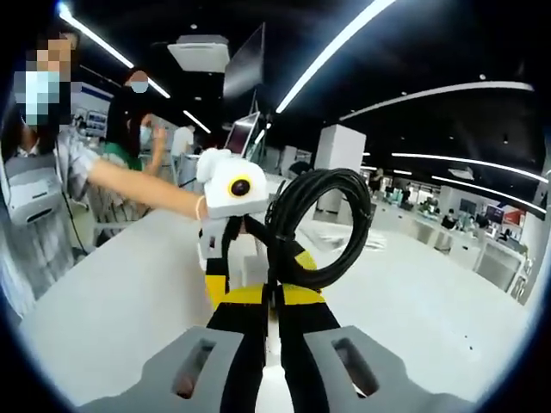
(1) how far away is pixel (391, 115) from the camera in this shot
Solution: 3.0 m
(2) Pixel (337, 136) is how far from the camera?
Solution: 4.2 m
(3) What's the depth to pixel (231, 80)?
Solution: 0.9 m
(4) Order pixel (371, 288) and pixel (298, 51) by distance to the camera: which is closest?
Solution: pixel (371, 288)
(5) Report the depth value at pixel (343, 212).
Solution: 3.6 m
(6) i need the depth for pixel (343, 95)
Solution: 3.0 m
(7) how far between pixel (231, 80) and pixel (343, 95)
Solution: 3.1 m
